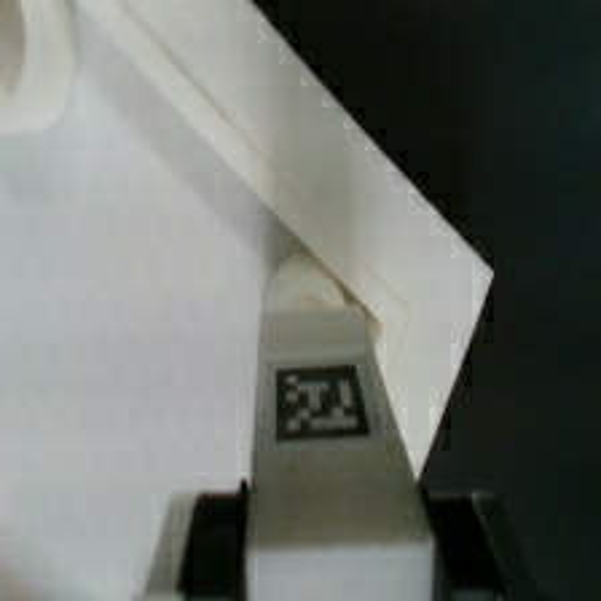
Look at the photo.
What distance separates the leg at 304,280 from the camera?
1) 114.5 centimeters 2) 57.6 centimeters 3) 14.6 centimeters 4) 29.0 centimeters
3) 14.6 centimeters
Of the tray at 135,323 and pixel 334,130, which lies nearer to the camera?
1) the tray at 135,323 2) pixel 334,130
2) pixel 334,130
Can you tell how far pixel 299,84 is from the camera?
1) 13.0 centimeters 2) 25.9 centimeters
1) 13.0 centimeters
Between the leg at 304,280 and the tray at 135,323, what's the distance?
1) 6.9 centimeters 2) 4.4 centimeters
1) 6.9 centimeters
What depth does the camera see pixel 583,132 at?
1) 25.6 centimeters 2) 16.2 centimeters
2) 16.2 centimeters
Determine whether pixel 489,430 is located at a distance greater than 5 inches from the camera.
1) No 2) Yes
2) Yes
